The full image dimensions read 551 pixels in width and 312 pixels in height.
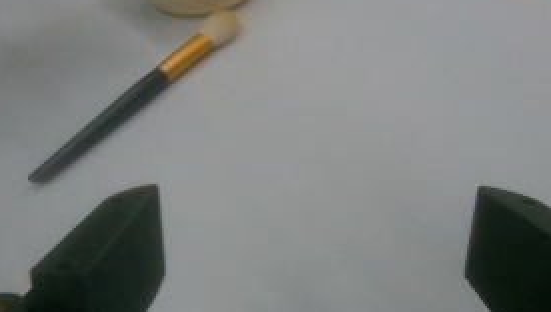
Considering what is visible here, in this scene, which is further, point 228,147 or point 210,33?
point 210,33

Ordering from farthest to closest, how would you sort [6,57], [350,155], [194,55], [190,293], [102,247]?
[6,57]
[194,55]
[350,155]
[190,293]
[102,247]

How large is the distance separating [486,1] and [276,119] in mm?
209

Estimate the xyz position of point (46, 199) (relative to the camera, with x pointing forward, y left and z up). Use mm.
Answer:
(228, 121, -23)

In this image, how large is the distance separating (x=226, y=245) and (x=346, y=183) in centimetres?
6.9

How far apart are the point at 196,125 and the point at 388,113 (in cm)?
11.4

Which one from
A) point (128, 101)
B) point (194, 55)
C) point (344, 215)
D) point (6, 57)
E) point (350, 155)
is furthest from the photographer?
point (6, 57)

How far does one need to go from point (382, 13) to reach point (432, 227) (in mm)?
199

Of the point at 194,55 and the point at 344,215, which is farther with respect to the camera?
the point at 194,55

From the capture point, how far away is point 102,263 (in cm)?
7.0

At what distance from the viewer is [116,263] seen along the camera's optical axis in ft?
0.244

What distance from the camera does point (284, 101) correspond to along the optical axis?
273mm

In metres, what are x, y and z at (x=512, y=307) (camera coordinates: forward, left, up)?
(0.083, -0.046, -0.029)

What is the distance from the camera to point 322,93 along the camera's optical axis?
27.6 centimetres

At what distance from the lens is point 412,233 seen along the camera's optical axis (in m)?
0.200

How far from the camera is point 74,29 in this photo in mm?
348

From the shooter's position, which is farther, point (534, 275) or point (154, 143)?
point (154, 143)

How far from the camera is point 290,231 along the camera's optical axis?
8.09 inches

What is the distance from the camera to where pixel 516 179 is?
0.218 metres

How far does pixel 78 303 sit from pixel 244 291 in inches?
4.99

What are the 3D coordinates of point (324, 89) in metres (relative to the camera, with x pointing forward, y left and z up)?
(0.279, -0.031, 0.042)

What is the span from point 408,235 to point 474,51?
0.164 m

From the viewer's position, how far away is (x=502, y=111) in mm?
255
